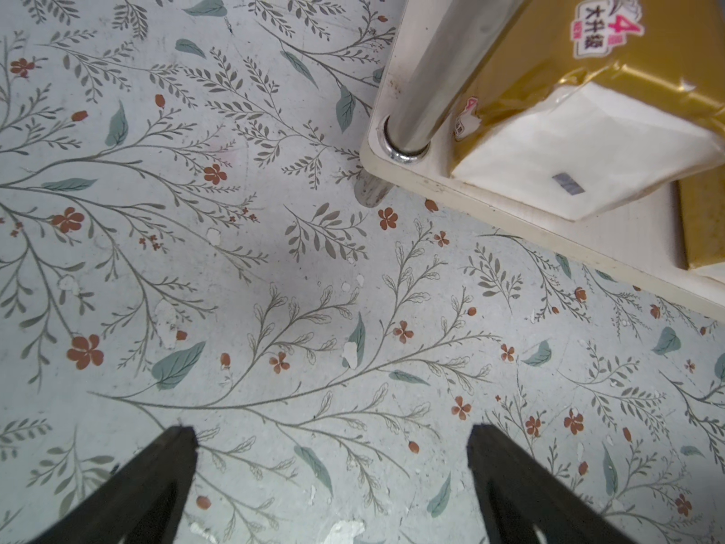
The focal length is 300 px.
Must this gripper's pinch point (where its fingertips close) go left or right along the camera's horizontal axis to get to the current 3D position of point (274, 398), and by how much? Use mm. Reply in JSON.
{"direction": "left", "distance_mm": 46}

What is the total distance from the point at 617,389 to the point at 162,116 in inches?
15.09

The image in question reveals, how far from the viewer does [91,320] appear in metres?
0.163

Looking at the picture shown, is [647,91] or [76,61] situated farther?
[76,61]

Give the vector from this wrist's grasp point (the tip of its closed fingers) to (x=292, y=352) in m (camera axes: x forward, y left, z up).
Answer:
(0.094, 0.038, 0.002)

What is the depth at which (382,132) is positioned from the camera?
0.164 metres

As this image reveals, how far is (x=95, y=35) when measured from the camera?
197mm

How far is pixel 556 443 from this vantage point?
0.226 metres

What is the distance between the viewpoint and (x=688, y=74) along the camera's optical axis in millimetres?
110

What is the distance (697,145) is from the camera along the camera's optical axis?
0.406 feet

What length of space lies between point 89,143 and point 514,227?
270mm

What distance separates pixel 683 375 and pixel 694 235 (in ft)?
0.452

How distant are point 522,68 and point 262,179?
0.518 ft

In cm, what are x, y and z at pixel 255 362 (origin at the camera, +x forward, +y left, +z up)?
(18.2, 6.6, -5.2)

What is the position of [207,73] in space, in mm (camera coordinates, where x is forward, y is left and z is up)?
(213, 114, 136)

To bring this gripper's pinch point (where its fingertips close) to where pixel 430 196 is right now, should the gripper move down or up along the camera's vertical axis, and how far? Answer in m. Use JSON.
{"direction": "up", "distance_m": 0.091}

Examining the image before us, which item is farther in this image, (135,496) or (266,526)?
(266,526)

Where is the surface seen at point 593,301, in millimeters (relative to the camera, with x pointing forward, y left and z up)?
(262, -186, -22)

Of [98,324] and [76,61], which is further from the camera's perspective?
[76,61]

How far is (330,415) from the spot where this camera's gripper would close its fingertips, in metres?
0.100

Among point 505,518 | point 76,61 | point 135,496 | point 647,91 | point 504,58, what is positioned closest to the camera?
point 135,496

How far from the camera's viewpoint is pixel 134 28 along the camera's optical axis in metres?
0.205

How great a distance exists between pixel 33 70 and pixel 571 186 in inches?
12.94

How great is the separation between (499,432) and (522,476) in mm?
14

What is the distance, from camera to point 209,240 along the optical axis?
0.622 ft

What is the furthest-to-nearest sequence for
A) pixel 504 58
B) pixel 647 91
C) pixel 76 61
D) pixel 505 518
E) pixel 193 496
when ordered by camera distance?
pixel 76 61
pixel 193 496
pixel 504 58
pixel 647 91
pixel 505 518

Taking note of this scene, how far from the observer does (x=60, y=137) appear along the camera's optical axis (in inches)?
6.98
